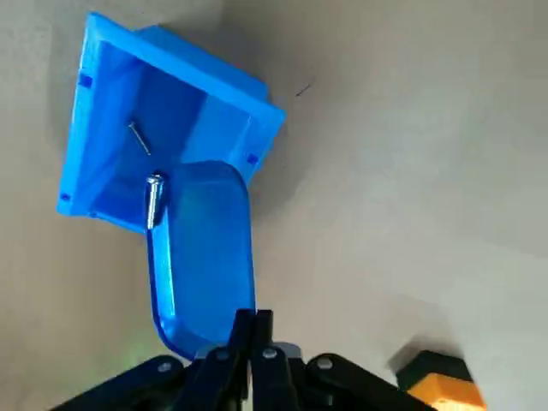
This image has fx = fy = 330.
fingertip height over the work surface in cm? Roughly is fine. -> 17 cm
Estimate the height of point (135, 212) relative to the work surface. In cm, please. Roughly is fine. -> 3 cm
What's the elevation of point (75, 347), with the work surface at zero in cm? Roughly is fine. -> 0 cm
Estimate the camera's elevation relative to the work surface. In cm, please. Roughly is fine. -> 26 cm
